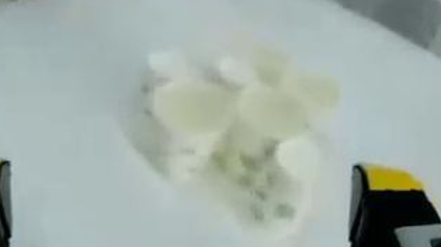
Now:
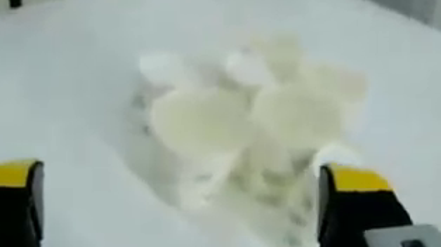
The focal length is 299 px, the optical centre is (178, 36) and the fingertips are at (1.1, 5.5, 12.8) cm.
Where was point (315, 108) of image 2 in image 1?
[289, 107]
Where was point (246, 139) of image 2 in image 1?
[227, 126]
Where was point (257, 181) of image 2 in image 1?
[236, 164]
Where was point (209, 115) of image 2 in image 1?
[201, 104]
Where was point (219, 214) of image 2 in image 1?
[200, 187]
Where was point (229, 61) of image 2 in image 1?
[223, 61]
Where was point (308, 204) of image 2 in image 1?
[270, 182]
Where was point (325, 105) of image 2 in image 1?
[298, 107]
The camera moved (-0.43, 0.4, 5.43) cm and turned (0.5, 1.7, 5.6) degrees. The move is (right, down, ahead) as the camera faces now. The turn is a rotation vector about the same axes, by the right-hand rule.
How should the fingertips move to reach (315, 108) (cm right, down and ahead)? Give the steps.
In image 1: (289, 107)
Lens distortion: too large to triangulate
Depth by eye ≈ 22.0 cm
Right of the camera ≈ 11.1 cm
Down from the camera ≈ 5.9 cm
Offset = (right, down, depth) - fingertips = (11.1, 5.9, 22.0) - (1.1, 5.5, 12.8) = (10.0, 0.4, 9.2) cm
Between the fingers? no
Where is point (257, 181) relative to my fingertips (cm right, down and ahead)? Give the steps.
In image 1: (236, 164)
Lens distortion: too large to triangulate
Depth by eye ≈ 23.0 cm
Right of the camera ≈ 6.9 cm
Down from the camera ≈ 12.6 cm
Offset = (right, down, depth) - fingertips = (6.9, 12.6, 23.0) - (1.1, 5.5, 12.8) = (5.8, 7.1, 10.2) cm
Between the fingers? no
